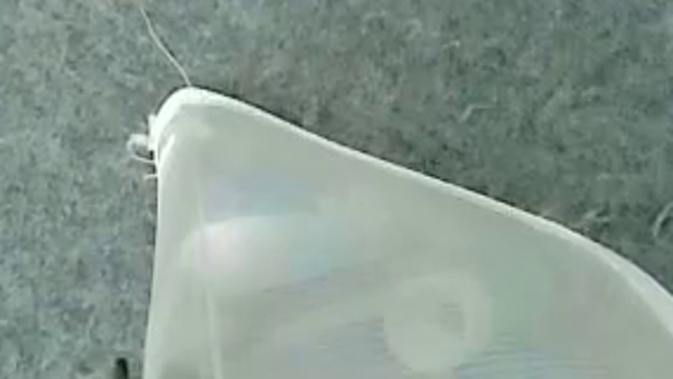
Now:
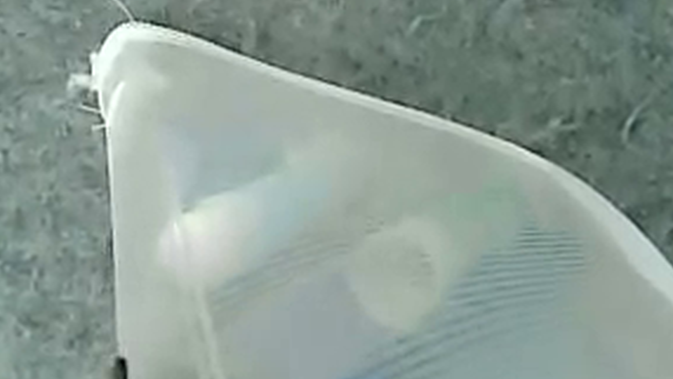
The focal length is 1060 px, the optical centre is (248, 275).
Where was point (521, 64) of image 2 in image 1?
[562, 157]
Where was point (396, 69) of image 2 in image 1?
[445, 153]
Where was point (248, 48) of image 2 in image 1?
[308, 122]
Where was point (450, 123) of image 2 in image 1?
[493, 207]
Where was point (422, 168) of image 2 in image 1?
[467, 248]
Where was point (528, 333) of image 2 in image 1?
out of view
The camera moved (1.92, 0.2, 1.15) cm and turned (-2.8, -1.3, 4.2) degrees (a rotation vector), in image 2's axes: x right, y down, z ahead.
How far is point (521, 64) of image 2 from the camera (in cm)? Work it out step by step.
In image 1: (562, 157)
Lens distortion: small
With the camera's turn undone = (562, 157) rotated by (2.8, 1.3, -4.2) degrees = (579, 79)
Disparity in x = 579 - 521 = 58 px
Pixels from centre = 579 - 248 = 331 px
Depth = (focal length × move right - pixels from centre × move ahead) / disparity = (1060 × 1.92 - 331 × 1.15) / 58 = (2035.2 - 380.65) / 58 = 1654.55 / 58 = 28.5 cm
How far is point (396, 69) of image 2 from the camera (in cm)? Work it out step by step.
In image 1: (445, 153)
Lens distortion: small
With the camera's turn undone = (445, 153) rotated by (2.8, 1.3, -4.2) degrees = (460, 84)
Disparity in x = 460 - 396 = 64 px
Pixels from centre = 460 - 248 = 212 px
Depth = (focal length × move right - pixels from centre × move ahead) / disparity = (1060 × 1.92 - 212 × 1.15) / 64 = (2035.2 - 243.8) / 64 = 1791.4 / 64 = 28.0 cm
